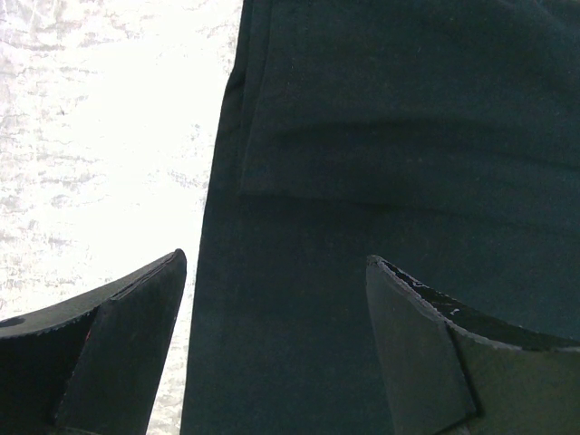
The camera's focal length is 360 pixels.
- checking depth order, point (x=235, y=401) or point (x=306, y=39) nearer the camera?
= point (x=306, y=39)
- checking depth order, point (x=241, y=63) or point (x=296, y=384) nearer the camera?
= point (x=241, y=63)
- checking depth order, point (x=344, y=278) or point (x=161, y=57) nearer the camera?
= point (x=161, y=57)
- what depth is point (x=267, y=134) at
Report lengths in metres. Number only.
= 0.210
